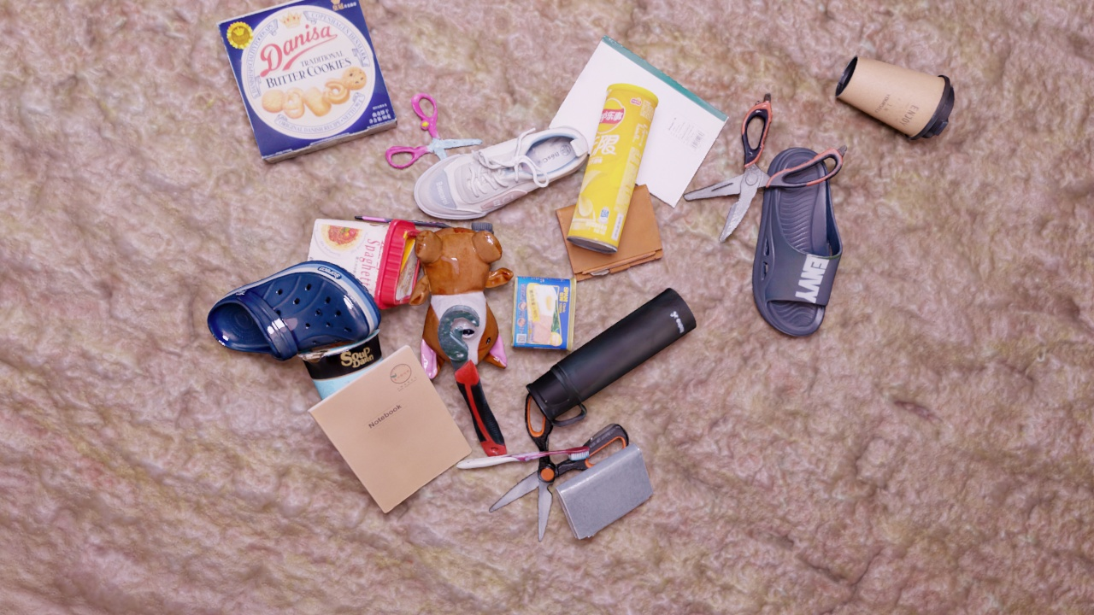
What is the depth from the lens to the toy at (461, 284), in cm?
103.5
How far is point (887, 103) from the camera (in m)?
1.036
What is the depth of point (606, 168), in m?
0.996
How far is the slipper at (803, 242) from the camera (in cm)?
109.1
